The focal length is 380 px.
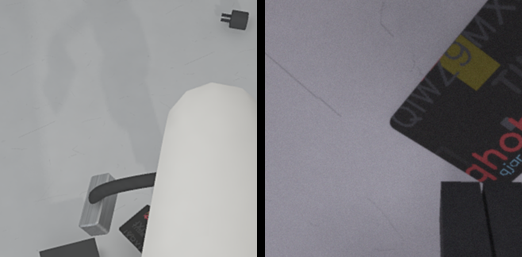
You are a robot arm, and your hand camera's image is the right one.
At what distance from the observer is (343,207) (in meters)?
0.16

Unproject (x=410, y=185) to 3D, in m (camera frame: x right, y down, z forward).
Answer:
(0.007, 0.023, 0.154)

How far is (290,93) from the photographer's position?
0.444 feet

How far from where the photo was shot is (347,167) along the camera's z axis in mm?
151

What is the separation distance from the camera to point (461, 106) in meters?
0.13

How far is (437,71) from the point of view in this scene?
12.4 cm

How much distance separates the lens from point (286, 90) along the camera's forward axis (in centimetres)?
13.5

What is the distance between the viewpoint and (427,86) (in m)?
0.13

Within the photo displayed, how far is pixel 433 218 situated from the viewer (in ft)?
0.54

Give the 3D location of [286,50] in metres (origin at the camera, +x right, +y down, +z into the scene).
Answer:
(-0.034, -0.025, 0.127)

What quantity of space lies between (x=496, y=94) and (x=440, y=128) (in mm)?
23

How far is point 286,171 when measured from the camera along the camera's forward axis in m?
0.16

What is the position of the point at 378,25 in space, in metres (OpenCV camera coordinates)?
(-0.005, -0.031, 0.119)
